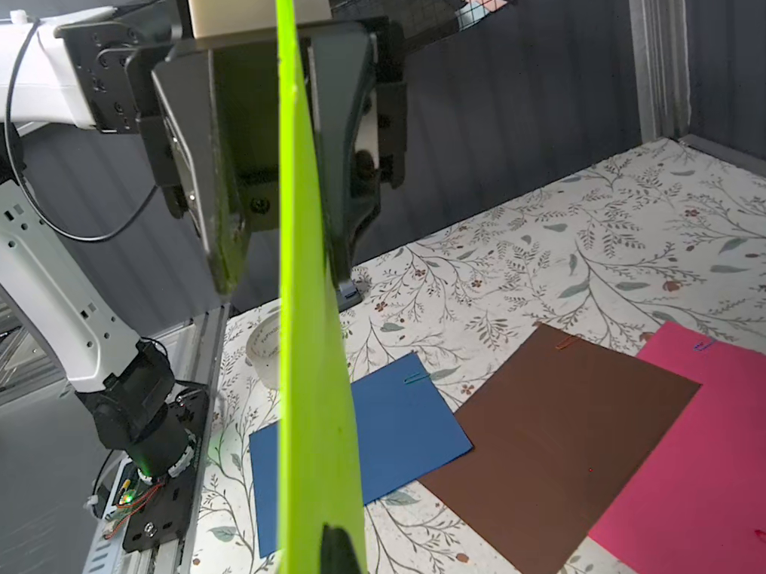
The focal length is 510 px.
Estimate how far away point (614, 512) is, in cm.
36.3
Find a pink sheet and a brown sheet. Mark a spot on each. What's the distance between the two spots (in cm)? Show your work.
Pink sheet: at (710, 518), depth: about 33.6 cm
Brown sheet: at (569, 415), depth: about 43.8 cm
Difference in the image plane: about 5.8 cm
Depth difference = 43.8 - 33.6 = 10.2 cm
Total distance = sqrt(difference in the image plane^2 + depth difference^2) = sqrt(5.8^2 + 10.2^2) = 11.7 cm
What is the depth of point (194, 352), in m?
0.786
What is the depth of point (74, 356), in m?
0.488
